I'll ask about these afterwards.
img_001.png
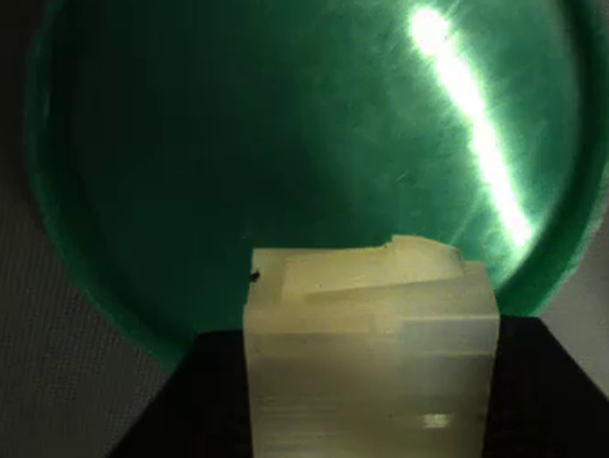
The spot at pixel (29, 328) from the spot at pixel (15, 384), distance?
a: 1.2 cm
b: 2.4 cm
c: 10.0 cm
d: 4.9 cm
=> a
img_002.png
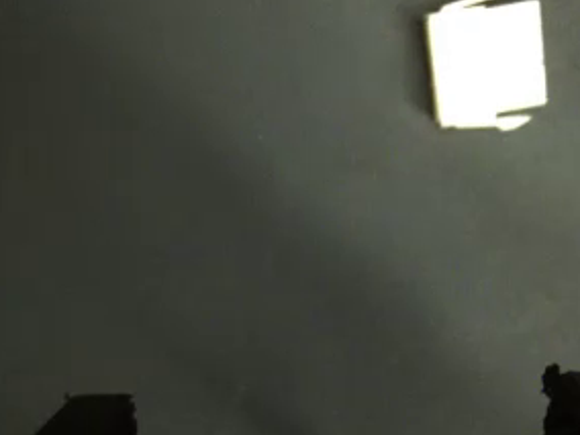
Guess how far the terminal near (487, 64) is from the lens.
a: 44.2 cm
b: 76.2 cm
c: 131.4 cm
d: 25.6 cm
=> d
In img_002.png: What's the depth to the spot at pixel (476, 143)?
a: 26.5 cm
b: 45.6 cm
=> a
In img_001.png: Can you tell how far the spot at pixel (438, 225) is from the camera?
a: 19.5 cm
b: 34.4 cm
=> a
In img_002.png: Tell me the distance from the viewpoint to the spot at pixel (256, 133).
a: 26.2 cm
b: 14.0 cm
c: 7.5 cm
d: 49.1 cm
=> a
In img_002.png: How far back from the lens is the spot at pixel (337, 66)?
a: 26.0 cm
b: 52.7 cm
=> a
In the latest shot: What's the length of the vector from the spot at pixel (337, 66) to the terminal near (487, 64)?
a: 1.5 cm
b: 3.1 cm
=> b
